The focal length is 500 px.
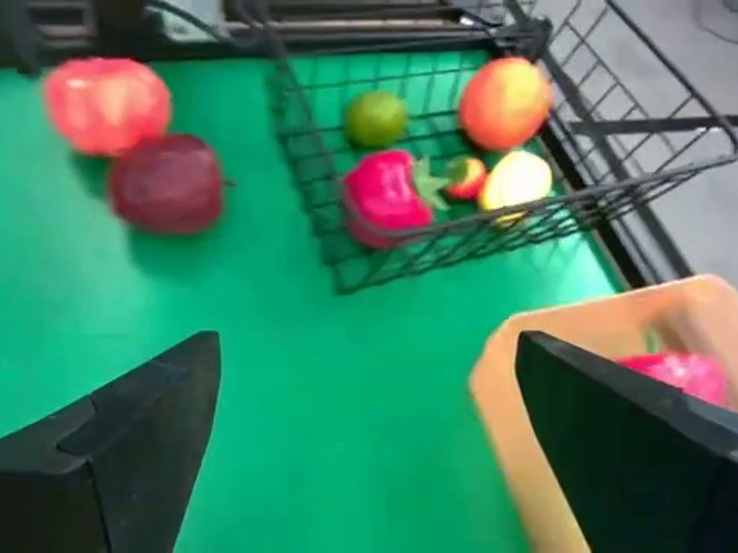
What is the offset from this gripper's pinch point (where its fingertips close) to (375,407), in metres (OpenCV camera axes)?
(0.001, 0.067, 0.215)

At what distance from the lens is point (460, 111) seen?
441 millimetres

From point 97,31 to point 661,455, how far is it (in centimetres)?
48.6

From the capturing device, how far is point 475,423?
1.100 ft

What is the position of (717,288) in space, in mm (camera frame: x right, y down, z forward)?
(237, 8, 356)

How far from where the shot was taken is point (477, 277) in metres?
0.394

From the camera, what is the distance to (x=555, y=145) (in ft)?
1.554

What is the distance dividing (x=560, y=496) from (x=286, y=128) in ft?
1.096

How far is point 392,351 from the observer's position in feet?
1.139

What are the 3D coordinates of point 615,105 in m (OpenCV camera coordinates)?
(0.954, -0.665, 1.993)

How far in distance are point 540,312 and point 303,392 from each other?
0.154 metres

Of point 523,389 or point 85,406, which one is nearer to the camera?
point 85,406

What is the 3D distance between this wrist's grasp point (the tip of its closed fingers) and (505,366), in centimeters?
20.2

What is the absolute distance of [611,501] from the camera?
8.3cm

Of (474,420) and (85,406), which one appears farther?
(474,420)

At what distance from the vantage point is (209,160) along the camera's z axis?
31.8 centimetres

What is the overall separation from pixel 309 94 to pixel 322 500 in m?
0.338

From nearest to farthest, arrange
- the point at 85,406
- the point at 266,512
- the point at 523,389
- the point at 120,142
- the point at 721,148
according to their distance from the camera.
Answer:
the point at 85,406 → the point at 523,389 → the point at 266,512 → the point at 120,142 → the point at 721,148

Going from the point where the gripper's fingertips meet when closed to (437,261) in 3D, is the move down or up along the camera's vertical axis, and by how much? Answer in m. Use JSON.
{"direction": "up", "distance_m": 0.029}

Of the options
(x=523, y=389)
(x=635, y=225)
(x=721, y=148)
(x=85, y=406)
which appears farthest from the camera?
(x=721, y=148)

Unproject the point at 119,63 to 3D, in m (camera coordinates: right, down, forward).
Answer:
(-0.176, -0.151, 0.339)

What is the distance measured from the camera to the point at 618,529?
0.269 feet

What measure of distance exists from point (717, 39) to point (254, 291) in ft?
9.789

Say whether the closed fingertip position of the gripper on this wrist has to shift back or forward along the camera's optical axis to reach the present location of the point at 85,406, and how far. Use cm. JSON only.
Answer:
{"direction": "back", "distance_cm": 4.1}

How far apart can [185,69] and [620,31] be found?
249.0cm

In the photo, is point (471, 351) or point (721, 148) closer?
point (471, 351)

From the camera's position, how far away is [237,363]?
31.7 cm
